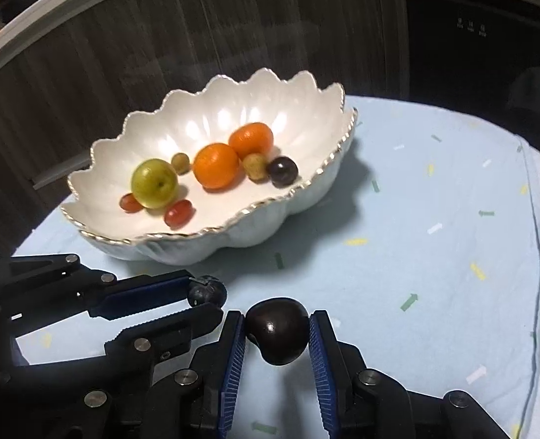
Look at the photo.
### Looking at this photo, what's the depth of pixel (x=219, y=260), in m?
0.237 meters.

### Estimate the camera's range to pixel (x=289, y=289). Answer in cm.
20.5 centimeters.

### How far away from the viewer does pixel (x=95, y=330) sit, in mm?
208 millimeters.

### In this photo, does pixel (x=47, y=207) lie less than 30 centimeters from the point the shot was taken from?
No.

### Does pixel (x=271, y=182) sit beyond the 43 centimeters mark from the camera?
No.

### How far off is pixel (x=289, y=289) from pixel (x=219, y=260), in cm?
6.4 centimeters.

